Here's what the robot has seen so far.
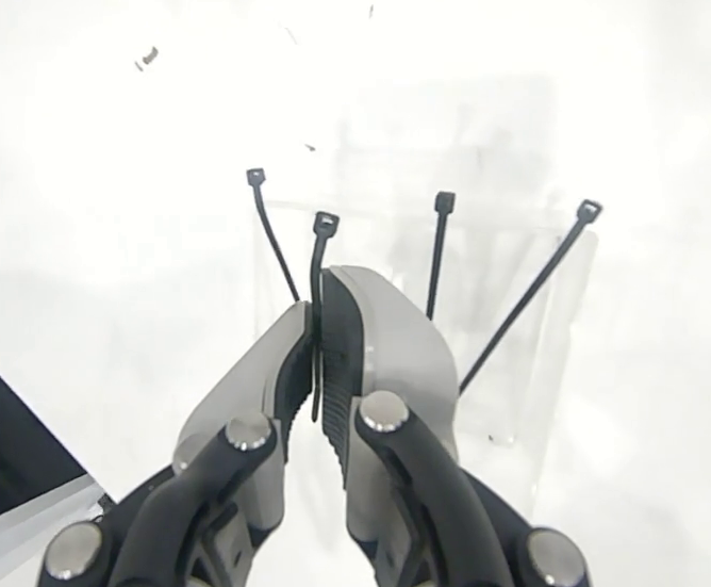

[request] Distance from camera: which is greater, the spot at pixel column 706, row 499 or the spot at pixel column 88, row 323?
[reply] Probably the spot at pixel column 88, row 323.
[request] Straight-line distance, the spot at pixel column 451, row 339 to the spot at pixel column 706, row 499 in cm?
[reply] The distance is about 9.6cm.
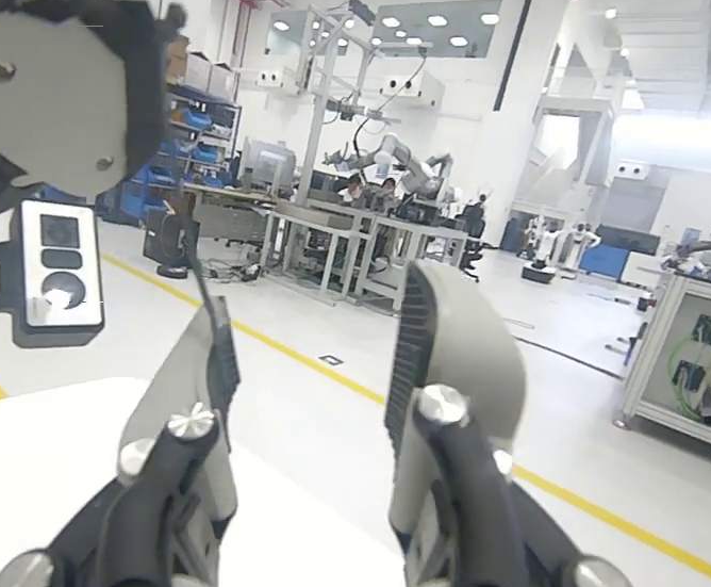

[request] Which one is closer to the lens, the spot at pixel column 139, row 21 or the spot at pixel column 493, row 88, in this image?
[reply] I'd say the spot at pixel column 139, row 21.
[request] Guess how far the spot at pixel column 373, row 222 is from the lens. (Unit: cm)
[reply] Close to 417.8cm.
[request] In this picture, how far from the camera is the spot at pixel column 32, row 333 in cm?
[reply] The spot at pixel column 32, row 333 sits about 19.6cm away.
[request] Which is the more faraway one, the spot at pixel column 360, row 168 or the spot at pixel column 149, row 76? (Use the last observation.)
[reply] Farther: the spot at pixel column 360, row 168
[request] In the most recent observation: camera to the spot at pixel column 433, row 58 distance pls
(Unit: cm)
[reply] It's roughly 682.3cm from the lens.
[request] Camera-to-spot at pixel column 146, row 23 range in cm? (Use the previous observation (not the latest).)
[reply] The depth is 17.7cm.
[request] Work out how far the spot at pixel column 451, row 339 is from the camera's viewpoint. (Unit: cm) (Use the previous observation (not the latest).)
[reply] The depth is 17.8cm.
